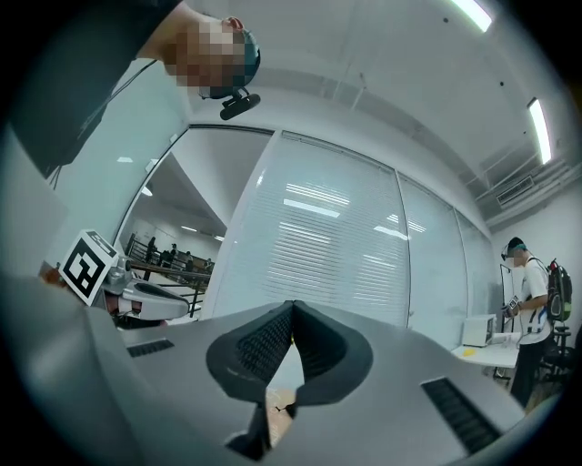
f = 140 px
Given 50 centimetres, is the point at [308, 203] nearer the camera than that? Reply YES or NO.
NO.
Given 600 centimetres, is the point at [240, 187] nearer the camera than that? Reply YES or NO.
YES.
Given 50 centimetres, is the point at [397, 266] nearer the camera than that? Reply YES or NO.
NO.
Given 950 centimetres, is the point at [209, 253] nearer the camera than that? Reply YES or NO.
YES.
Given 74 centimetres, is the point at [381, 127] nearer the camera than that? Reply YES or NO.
NO.
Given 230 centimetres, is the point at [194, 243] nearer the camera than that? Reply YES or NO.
NO.
